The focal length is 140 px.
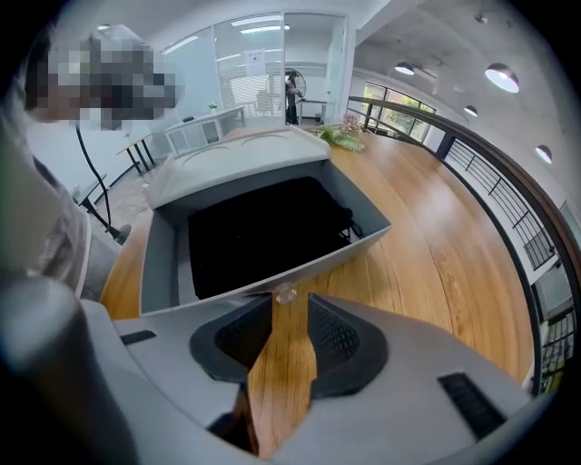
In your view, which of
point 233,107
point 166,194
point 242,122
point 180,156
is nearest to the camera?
point 166,194

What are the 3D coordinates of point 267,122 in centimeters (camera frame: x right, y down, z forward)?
(-42.5, -187.1, 203.0)

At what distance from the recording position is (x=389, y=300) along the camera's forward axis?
0.126 m

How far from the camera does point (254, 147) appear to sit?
0.637 feet

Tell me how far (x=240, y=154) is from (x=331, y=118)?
2.895 m

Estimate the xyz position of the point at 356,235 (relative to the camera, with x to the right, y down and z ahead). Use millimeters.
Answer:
(86, 9, 172)

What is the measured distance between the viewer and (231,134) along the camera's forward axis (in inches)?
19.44

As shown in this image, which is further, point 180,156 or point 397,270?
point 180,156

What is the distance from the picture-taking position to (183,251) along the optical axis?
169 millimetres

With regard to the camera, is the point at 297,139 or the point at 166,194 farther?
the point at 297,139

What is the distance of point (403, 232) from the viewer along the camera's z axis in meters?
0.182

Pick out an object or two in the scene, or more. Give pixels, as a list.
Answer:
- small clear knob (284, 294)

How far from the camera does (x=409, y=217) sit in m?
0.202

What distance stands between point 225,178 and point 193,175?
51 mm

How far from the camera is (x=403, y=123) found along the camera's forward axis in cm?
372.8

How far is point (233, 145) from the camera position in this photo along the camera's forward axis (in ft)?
0.673

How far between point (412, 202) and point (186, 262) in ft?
1.343

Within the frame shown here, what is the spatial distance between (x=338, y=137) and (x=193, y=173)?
15.46 inches
